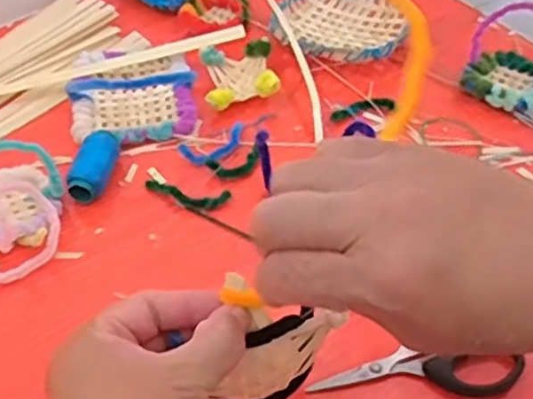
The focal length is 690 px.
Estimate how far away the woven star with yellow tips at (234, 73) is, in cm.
52.5
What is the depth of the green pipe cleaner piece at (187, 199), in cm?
46.8
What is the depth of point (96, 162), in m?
0.47
